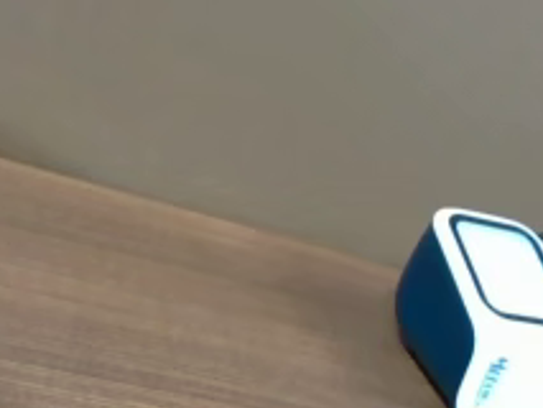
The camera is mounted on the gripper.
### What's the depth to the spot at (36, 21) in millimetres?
574 mm

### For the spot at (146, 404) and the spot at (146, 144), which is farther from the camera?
the spot at (146, 144)

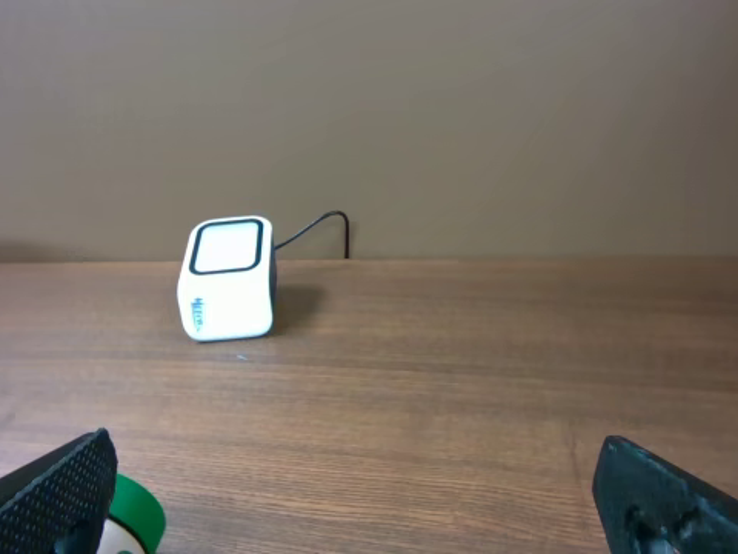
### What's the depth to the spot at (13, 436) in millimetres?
385 mm

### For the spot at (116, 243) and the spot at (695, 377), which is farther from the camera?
the spot at (116, 243)

